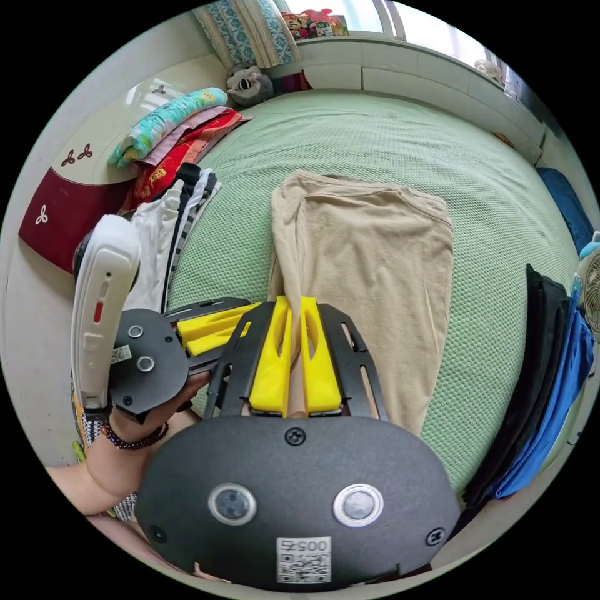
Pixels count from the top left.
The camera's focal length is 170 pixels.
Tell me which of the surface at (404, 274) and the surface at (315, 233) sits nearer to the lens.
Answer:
The surface at (404, 274).
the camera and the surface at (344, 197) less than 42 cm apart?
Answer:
Yep.
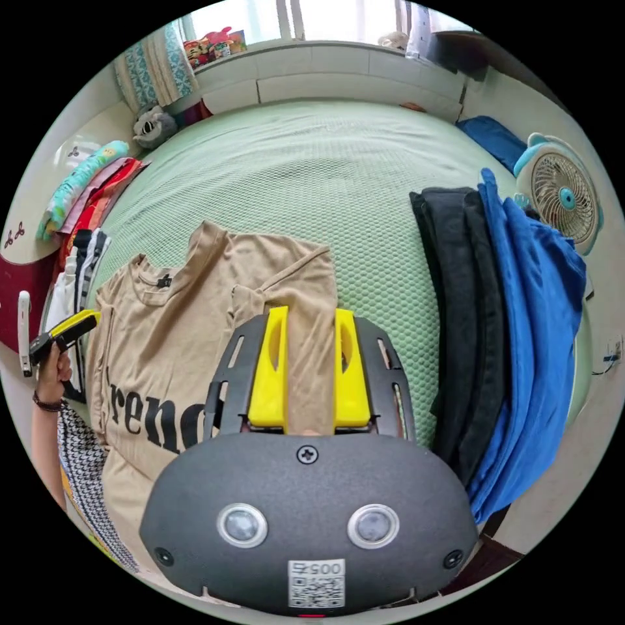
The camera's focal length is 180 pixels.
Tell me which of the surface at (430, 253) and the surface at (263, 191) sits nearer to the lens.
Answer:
The surface at (430, 253).
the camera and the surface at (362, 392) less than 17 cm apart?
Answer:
Yep.
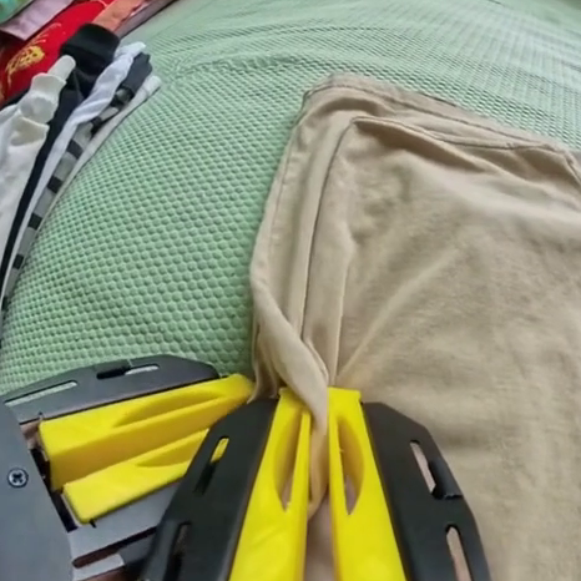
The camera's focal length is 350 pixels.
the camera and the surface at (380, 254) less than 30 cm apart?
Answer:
Yep.
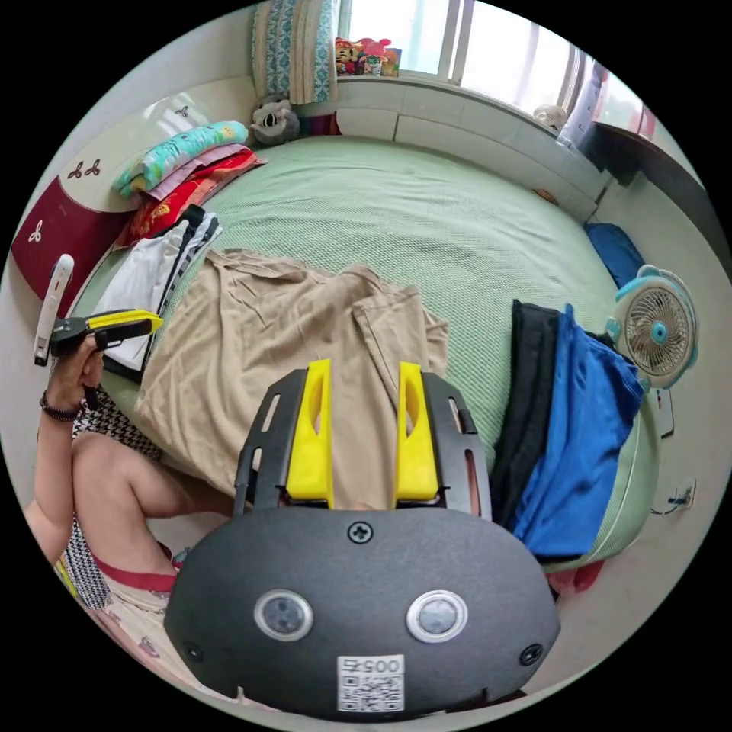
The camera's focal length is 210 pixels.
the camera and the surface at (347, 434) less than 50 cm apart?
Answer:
Yep.
